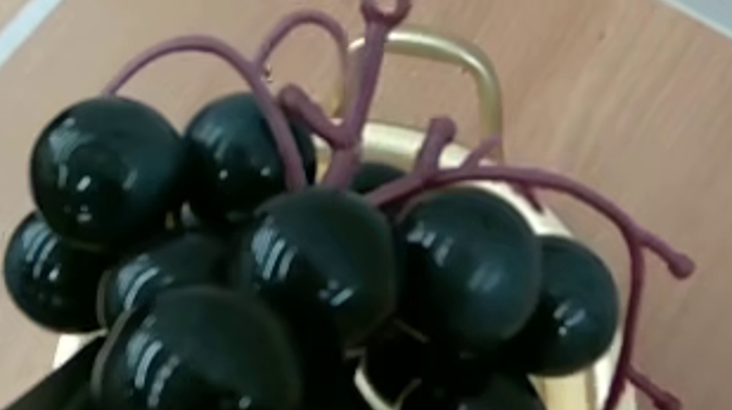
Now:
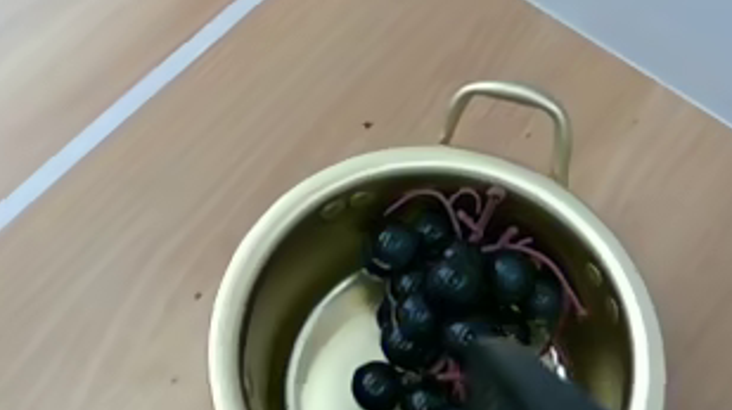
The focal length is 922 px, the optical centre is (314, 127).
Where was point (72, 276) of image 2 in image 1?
out of view
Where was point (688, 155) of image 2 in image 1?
[667, 73]
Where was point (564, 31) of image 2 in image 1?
out of view
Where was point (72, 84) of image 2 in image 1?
out of view
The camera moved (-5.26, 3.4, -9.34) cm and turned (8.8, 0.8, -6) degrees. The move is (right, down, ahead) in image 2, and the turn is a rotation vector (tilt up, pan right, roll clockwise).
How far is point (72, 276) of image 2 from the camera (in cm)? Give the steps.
In image 1: out of view, so can't triangulate
Estimated depth ≈ 43.9 cm
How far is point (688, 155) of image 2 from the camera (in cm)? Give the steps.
In image 1: (667, 73)
Lens distortion: small
Without the rotation = (667, 73) rotated by (-8.8, -0.8, 6) degrees = (651, 251)
Shift in y = 251 - 155 = 96 px
Pixels from centre = 251 - 127 = 124 px
Depth = (focal length · move down - pixels from centre · move ahead) / shift = (922 · 3.4 - 124 · (-9.34)) / 96 = (3134.8 - (-1158.16)) / 96 = 4292.96 / 96 = 44.7 cm
